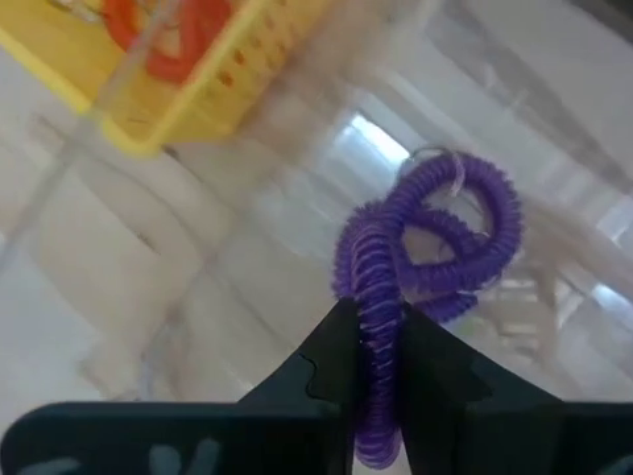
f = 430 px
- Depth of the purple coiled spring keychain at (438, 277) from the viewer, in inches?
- 5.6 inches.
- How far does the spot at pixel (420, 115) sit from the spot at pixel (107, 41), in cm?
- 12.5 centimetres.
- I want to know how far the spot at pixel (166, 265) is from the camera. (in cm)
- 18.0 centimetres.
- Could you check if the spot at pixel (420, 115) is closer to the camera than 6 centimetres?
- No.
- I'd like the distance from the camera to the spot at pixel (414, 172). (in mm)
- 153 millimetres.
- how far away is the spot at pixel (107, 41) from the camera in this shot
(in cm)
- 17.1 centimetres.
